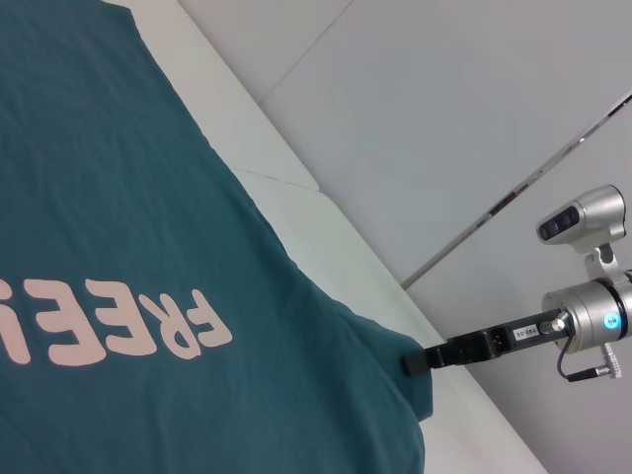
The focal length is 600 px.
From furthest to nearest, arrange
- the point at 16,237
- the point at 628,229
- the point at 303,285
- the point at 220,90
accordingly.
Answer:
the point at 220,90
the point at 628,229
the point at 303,285
the point at 16,237

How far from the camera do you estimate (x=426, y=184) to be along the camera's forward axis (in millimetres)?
830

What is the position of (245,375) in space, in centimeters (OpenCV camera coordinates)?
(-4.3, 9.0, 40.1)

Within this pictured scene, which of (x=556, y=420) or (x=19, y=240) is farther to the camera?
(x=556, y=420)

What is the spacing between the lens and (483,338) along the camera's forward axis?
0.53m

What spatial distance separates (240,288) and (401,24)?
1.721 ft

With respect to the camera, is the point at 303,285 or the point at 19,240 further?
the point at 303,285

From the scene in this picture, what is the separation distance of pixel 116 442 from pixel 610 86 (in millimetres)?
693

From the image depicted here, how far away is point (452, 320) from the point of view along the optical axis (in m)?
0.82

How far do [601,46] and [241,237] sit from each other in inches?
19.96

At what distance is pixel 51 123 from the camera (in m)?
0.44

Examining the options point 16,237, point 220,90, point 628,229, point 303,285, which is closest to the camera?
point 16,237

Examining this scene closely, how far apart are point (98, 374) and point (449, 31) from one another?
67.6 centimetres

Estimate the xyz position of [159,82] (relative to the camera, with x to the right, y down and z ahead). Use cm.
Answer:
(-16.3, -17.2, 65.6)

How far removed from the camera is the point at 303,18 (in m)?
0.91

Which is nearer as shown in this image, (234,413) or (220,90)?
(234,413)

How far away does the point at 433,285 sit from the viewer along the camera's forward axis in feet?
2.73

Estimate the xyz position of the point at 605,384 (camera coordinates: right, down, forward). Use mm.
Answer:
(362, 176, 743)

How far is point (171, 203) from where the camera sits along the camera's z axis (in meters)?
0.49

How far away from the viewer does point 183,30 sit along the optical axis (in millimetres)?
914

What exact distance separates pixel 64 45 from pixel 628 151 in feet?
2.06

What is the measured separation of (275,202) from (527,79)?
361 millimetres

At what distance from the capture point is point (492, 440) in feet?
2.23
